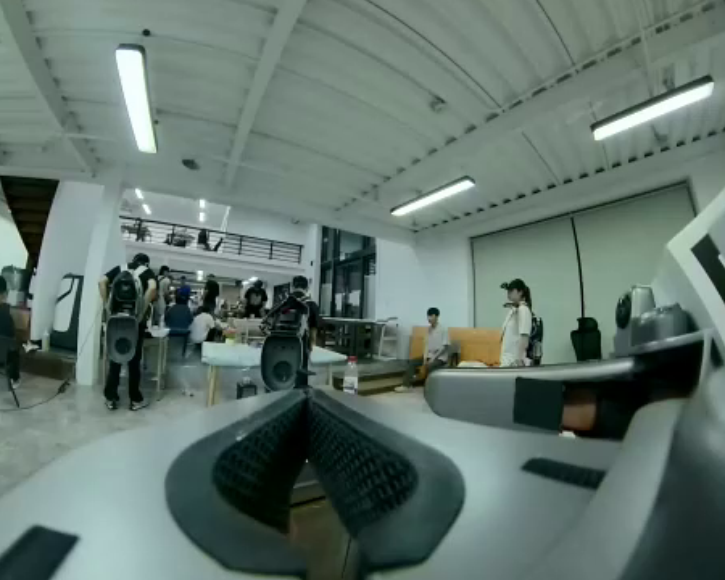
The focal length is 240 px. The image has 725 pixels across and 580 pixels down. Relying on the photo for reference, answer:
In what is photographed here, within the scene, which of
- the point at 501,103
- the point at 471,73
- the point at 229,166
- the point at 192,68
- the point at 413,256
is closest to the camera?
the point at 192,68

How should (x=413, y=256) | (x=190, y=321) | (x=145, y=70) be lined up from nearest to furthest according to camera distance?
(x=145, y=70), (x=190, y=321), (x=413, y=256)

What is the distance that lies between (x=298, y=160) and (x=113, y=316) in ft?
8.613

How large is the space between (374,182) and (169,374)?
3873 millimetres

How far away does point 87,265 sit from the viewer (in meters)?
1.813

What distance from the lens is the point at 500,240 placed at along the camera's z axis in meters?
4.348

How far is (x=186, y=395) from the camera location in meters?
2.430

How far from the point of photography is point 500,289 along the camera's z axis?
14.254 feet

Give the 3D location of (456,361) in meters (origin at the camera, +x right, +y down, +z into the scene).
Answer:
(1.657, 1.237, 4.237)

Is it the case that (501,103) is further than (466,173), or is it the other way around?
(466,173)

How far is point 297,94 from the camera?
1.644 meters

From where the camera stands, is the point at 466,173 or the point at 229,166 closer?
the point at 229,166

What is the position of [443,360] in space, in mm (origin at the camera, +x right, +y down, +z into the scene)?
(1363, 1152, 4055)

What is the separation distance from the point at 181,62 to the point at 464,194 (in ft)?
12.584

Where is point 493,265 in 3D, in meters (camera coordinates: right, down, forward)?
(2.439, -0.429, 4.446)

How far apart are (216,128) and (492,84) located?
8.403ft

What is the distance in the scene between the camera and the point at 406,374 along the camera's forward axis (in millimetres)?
4324

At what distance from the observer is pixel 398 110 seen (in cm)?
192.2

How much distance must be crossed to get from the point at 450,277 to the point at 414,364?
5.941 feet

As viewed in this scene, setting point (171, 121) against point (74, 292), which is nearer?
point (171, 121)

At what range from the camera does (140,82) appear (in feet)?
2.873

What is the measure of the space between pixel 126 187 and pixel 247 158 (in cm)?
186.2

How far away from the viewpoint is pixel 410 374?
4.303 metres
